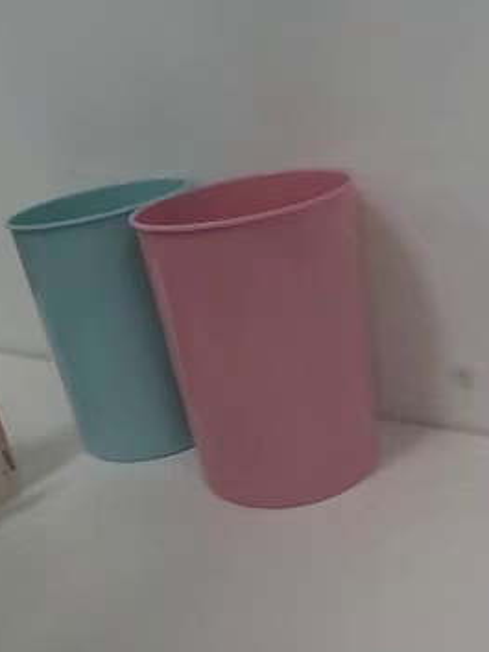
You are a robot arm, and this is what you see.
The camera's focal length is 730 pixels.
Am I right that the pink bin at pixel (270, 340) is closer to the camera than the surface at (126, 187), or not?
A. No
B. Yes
B
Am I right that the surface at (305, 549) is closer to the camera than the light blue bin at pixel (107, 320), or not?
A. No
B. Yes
B
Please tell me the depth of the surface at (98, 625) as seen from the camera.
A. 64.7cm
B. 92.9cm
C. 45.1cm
C
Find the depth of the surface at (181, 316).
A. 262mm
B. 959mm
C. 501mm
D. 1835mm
C
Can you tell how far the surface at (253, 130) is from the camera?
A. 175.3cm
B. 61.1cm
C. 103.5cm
B
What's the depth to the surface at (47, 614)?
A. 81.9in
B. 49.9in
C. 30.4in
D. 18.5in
D
